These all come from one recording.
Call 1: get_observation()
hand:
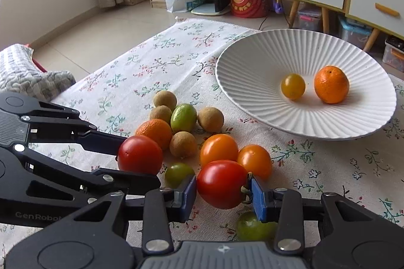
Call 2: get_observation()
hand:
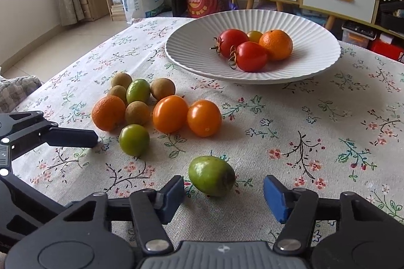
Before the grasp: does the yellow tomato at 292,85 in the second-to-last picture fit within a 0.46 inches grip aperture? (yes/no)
No.
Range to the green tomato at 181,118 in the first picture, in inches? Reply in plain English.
That's 8.6 inches.
